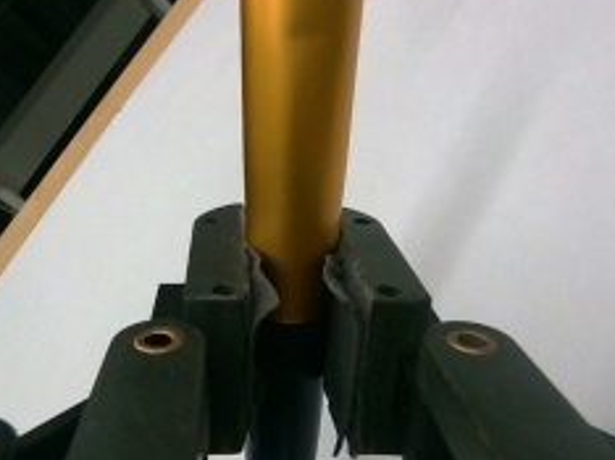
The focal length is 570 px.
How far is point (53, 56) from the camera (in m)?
1.722
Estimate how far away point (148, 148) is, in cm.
35.4
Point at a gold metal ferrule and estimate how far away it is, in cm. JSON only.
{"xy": [300, 9], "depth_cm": 7.7}
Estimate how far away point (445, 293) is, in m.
0.176
